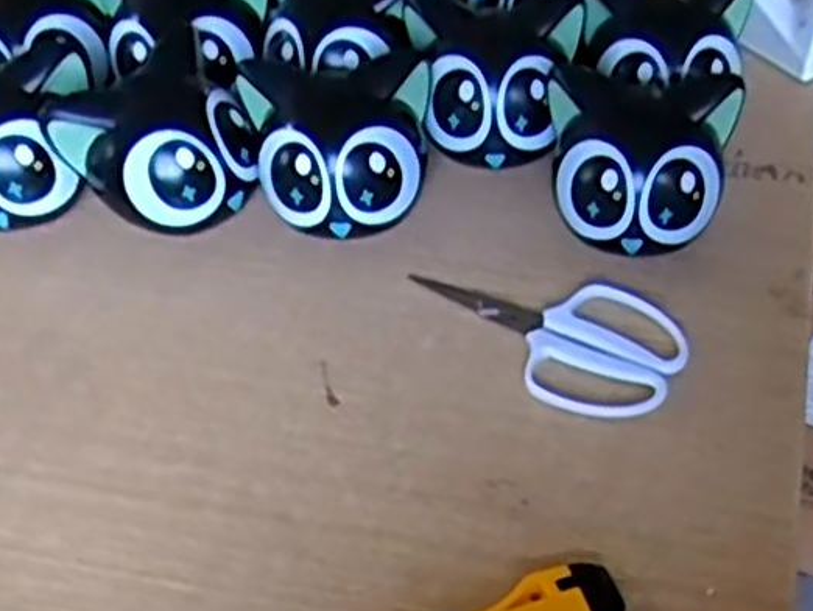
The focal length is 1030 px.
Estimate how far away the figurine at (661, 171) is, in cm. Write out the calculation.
Edges: (554, 90), (746, 90)
Physical span ≈ 10.5 cm
Span in pixels = 746 - 554 = 192 px
Depth = focal length * physical span / span in pixels = 1030 * 10.5 / 192 = 56.3 cm
